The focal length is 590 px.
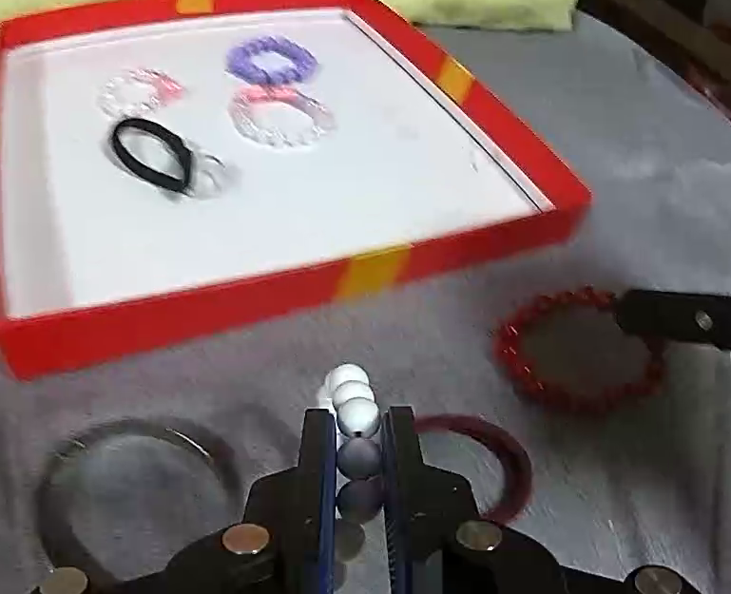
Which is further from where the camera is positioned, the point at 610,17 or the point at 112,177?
the point at 610,17

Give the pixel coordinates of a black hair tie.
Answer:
(153,153)

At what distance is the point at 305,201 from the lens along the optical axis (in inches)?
10.36

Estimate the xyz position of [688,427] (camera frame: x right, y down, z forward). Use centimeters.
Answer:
(14.2, 5.8, 22.4)

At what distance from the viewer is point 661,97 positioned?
19.66 inches

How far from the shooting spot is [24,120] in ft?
0.877

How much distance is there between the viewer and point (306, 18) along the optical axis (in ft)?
1.315

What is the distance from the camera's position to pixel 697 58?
2.515 ft

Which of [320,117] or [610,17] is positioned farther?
[610,17]

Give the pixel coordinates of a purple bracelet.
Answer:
(270, 61)

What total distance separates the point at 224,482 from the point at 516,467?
0.324 ft

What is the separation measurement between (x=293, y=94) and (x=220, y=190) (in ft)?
0.293

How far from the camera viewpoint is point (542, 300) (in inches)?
10.05

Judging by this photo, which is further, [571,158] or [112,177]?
[571,158]

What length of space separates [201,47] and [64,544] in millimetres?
309

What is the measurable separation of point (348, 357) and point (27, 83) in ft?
0.848

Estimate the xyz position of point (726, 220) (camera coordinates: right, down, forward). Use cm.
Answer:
(26.1, -5.2, 36.2)

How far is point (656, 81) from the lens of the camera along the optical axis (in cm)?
52.7

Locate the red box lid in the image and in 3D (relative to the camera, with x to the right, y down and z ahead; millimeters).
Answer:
(275, 279), at (-31, -6, 198)

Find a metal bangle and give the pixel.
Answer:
(137, 484)

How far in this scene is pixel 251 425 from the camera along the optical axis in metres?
0.187

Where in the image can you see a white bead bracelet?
(355, 412)
